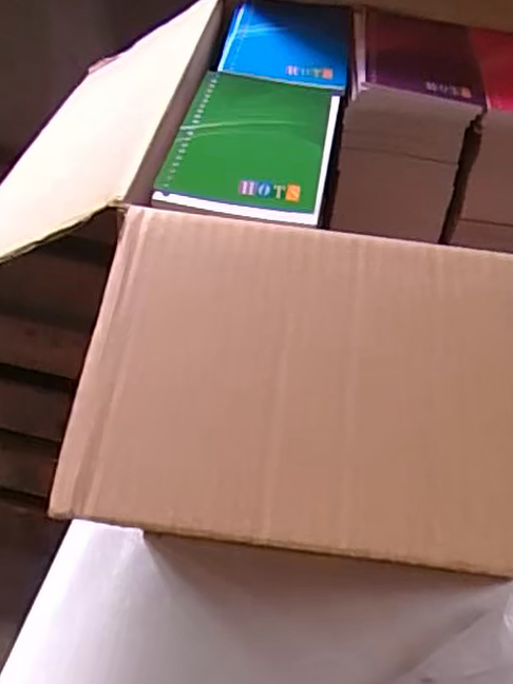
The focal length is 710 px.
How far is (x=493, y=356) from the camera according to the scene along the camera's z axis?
0.298 meters

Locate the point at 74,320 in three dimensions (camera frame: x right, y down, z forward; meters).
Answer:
(-0.278, -0.034, 1.101)

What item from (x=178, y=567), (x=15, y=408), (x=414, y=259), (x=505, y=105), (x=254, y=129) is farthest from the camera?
(x=15, y=408)

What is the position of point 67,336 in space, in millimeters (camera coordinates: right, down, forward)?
(-297, -11, 1132)

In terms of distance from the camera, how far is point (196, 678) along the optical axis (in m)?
0.475

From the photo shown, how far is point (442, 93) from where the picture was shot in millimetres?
430

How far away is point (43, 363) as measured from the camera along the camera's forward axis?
3.858 ft

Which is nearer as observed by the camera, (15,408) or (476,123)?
(476,123)

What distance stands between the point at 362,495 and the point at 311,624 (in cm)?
25.4

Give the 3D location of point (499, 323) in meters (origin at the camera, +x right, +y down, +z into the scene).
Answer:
(0.105, -0.008, 0.303)

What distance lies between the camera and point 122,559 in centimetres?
52.3

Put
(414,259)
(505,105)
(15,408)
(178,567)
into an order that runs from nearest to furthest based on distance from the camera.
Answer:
1. (414,259)
2. (505,105)
3. (178,567)
4. (15,408)

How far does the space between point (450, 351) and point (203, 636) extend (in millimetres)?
297

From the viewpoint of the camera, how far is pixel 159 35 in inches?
21.12

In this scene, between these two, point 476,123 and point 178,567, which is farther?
point 178,567

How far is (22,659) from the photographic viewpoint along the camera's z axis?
48.1cm

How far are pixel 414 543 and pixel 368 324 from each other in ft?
0.291

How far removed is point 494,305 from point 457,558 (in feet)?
0.355

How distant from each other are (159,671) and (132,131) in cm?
38.3

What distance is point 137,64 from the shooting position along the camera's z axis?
537mm

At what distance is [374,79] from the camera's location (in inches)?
16.82

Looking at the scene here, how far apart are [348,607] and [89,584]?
178 millimetres

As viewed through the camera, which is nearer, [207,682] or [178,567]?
[207,682]
